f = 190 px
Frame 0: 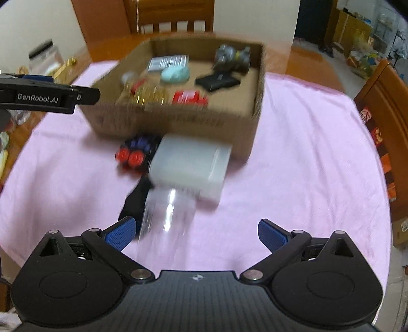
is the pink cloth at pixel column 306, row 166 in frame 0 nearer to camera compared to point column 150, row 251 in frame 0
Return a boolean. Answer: false
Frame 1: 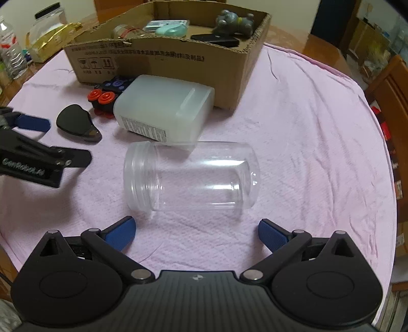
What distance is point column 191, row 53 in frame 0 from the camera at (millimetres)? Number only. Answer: 357
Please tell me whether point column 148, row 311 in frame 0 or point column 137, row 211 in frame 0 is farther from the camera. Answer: point column 137, row 211 in frame 0
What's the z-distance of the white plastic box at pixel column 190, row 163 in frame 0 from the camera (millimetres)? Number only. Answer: 204
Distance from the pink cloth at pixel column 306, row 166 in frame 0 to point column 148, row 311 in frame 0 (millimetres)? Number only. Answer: 263
